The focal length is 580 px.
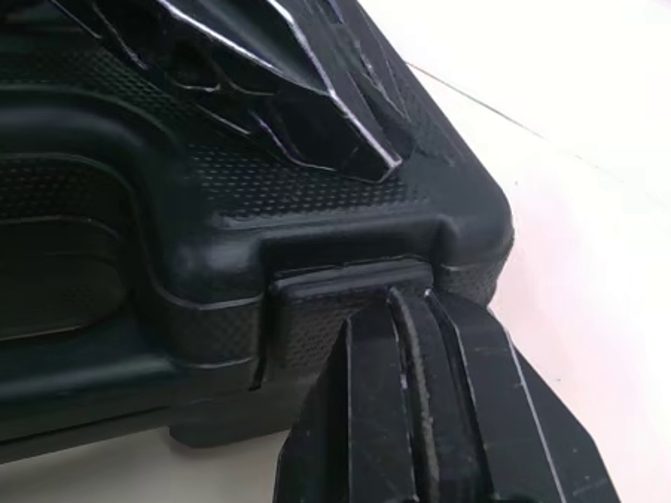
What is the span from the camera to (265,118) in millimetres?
100

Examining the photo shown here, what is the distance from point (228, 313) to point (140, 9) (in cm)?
4.7

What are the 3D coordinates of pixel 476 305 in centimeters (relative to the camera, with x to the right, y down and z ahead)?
(2.0, 0.8, 8.1)

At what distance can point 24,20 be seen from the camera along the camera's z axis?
0.116 metres

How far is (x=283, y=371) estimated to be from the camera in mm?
96

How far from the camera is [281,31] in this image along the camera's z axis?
92 mm

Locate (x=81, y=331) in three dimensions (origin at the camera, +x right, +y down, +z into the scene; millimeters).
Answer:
(-39, 12, 90)

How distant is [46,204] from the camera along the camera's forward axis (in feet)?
0.330

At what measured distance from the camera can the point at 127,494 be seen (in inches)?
4.38

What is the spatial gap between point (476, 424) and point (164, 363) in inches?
1.97

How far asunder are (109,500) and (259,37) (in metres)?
0.088

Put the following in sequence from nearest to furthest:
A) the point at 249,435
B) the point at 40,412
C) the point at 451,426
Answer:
the point at 451,426, the point at 40,412, the point at 249,435

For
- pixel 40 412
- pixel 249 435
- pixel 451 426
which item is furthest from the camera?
pixel 249 435

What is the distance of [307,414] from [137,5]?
64 mm

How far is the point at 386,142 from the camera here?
4.01 inches

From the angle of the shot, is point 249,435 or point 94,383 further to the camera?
point 249,435

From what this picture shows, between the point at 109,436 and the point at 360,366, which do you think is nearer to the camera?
the point at 360,366

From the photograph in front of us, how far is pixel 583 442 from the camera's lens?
0.198 feet

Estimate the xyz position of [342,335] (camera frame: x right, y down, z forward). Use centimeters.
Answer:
(0.1, 1.1, 7.6)

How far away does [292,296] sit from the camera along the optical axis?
3.44 inches

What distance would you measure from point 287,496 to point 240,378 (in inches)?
1.42

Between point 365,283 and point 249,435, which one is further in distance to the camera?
point 249,435

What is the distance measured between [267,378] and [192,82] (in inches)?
1.96
